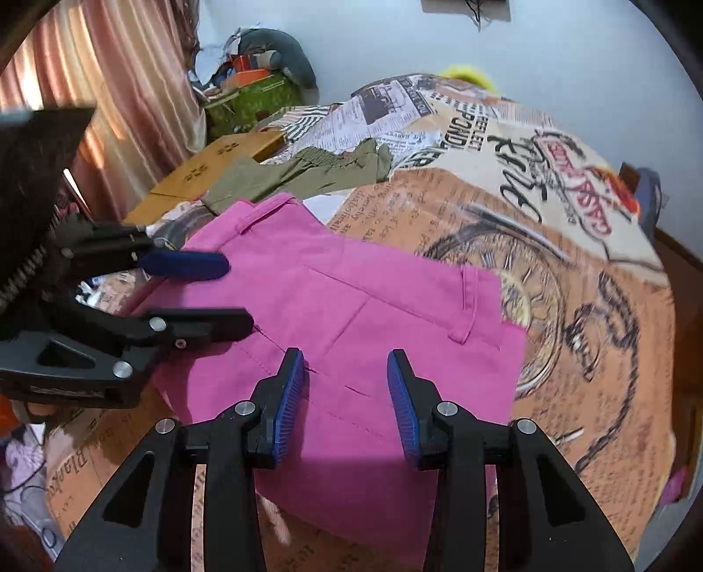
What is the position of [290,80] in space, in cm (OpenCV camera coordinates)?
(-32.3, -127.7, 125.7)

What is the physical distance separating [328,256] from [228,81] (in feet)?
5.207

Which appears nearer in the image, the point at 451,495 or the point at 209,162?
the point at 451,495

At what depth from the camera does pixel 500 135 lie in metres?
0.380

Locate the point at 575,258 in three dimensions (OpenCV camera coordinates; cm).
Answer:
(22.1, -3.1, 18.7)

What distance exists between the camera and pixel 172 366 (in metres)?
0.126

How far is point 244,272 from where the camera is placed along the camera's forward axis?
0.527ft

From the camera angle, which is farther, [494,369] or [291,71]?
[291,71]

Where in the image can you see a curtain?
(110,88)

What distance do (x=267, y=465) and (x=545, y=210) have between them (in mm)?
345

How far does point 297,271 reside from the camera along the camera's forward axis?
15.8cm

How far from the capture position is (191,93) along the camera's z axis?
1.148 m

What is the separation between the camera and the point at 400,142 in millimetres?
449

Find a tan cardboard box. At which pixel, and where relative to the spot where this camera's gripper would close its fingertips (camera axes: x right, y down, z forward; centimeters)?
[220,163], offset (-34.3, -39.2, 50.9)

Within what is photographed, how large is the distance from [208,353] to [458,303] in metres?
0.137

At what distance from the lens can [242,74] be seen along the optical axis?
1043mm

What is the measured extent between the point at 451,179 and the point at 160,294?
279 millimetres

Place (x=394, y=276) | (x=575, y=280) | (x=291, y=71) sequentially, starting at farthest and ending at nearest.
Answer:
1. (x=291, y=71)
2. (x=575, y=280)
3. (x=394, y=276)

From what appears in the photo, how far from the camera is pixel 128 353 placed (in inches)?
3.06
